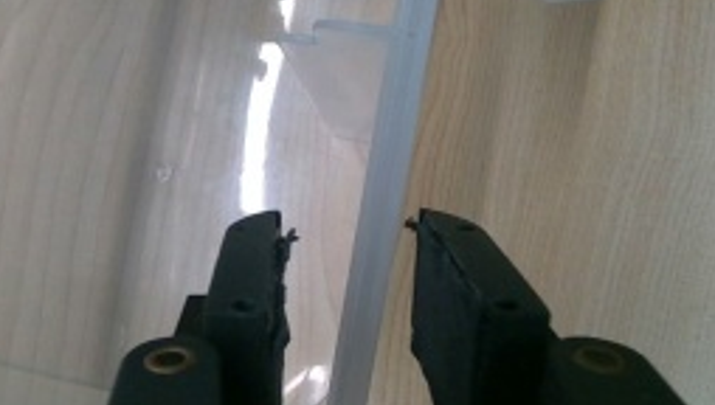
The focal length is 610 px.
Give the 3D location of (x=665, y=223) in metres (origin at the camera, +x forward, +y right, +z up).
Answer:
(0.179, 0.085, -0.006)

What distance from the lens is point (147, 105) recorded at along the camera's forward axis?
0.637ft

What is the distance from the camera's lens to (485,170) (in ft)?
0.602

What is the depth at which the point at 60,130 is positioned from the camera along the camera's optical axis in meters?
0.195

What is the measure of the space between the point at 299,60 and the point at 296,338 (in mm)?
87

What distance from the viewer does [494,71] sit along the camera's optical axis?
18.5cm

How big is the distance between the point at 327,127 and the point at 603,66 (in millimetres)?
80

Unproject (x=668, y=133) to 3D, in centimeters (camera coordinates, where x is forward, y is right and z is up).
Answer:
(18.1, 8.5, 1.9)

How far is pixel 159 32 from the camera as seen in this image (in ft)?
0.643

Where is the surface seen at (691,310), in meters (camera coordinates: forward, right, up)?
(0.178, 0.091, -0.030)

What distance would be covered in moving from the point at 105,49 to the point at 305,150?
0.248 feet

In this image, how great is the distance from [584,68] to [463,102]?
0.034m

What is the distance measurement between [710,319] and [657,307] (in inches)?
0.54

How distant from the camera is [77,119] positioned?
0.195 metres

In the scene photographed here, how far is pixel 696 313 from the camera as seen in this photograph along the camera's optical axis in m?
0.177

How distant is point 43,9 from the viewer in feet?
0.651

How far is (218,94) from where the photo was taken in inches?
7.62

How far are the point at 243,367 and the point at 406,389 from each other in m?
0.117
